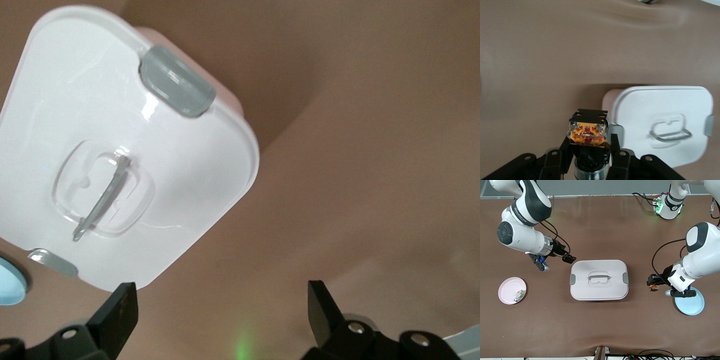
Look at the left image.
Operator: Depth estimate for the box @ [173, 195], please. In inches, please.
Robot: Roughly 12.6 inches
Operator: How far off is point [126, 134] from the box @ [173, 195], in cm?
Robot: Roughly 8.1 centimeters
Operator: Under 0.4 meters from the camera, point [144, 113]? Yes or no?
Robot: Yes
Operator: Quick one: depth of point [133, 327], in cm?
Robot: Roughly 14.5 centimeters
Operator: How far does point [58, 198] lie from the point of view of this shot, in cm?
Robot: Roughly 33.9 centimeters
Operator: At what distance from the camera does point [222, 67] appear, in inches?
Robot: Roughly 15.2 inches
